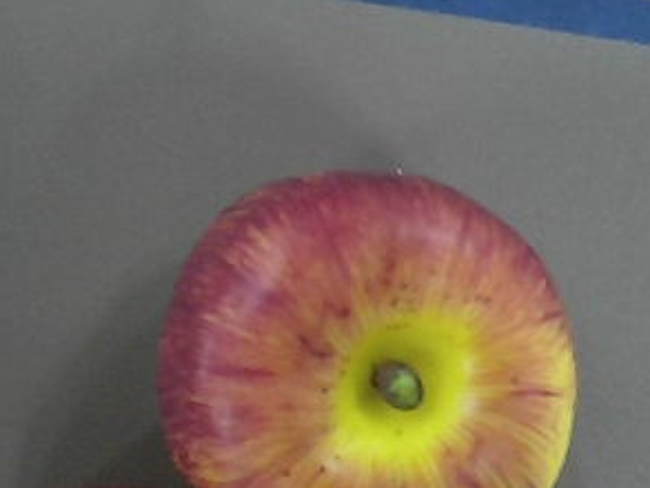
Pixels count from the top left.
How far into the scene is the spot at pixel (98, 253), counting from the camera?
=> 21.1 cm
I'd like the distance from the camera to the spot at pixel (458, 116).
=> 21.7 cm
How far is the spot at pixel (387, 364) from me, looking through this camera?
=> 15.9 cm
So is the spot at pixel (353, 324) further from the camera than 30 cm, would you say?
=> No
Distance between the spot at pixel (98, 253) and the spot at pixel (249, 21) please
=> 5.7 cm
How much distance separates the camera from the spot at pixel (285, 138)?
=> 21.3 cm
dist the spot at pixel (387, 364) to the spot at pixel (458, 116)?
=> 7.6 cm
